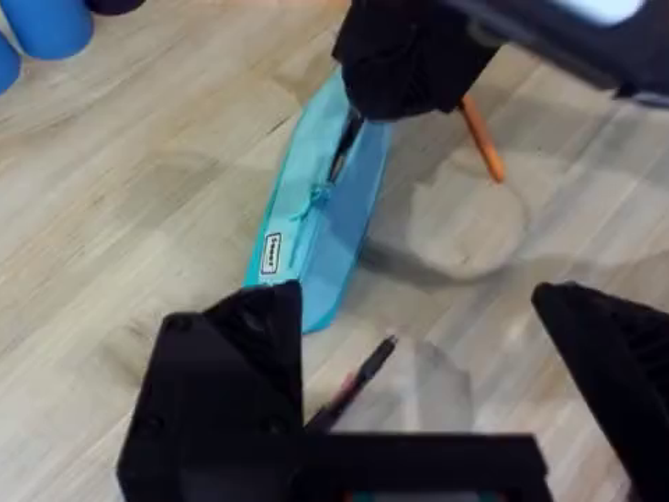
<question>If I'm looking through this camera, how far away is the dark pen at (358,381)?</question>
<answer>0.403 m</answer>
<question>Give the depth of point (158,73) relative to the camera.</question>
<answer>0.482 m</answer>
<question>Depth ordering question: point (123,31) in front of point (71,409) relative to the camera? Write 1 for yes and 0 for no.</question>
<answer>0</answer>
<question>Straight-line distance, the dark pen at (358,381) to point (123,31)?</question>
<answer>0.405 m</answer>
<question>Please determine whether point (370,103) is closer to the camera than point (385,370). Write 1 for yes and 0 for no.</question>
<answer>1</answer>
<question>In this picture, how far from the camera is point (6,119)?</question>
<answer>0.448 m</answer>
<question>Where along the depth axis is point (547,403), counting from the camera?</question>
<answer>0.420 m</answer>
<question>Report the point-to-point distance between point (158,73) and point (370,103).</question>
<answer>0.249 m</answer>
